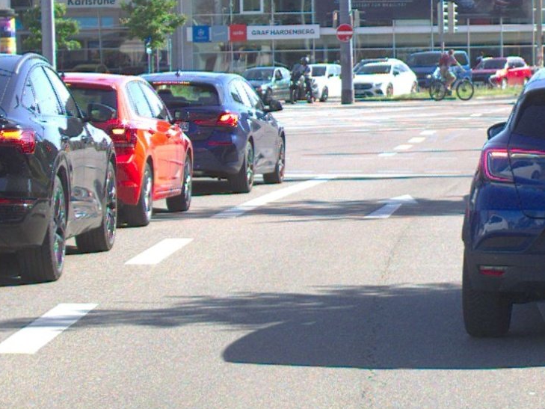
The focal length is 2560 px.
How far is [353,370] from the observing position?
43.4 ft

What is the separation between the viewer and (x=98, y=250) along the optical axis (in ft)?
69.0

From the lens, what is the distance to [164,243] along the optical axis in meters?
21.9

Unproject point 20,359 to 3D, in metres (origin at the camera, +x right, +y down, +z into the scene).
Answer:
(-1.32, 0.81, 13.50)

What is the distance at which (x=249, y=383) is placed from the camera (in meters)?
12.5

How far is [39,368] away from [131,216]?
7.90 meters

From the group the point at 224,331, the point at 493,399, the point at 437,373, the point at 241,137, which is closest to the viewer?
the point at 493,399

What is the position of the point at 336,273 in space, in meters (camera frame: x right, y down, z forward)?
(0.47, 0.50, 18.98)

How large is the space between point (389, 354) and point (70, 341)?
182 centimetres

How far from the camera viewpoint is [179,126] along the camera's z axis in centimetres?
2478

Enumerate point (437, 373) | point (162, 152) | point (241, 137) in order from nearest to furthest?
point (437, 373) → point (162, 152) → point (241, 137)

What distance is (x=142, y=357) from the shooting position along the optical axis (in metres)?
13.6

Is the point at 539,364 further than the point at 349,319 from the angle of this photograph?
No

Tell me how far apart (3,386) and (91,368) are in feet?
2.56

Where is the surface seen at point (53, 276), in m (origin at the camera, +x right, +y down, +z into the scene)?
(-1.54, 0.50, 18.10)

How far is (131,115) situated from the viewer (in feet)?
65.8

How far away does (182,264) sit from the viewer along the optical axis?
1953cm

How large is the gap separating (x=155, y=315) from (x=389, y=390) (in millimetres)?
3735

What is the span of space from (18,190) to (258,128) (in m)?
13.1

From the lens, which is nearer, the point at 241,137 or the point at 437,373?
the point at 437,373

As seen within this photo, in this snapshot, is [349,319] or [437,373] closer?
[437,373]

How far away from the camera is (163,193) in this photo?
2391 cm

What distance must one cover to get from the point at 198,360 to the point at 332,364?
732 millimetres
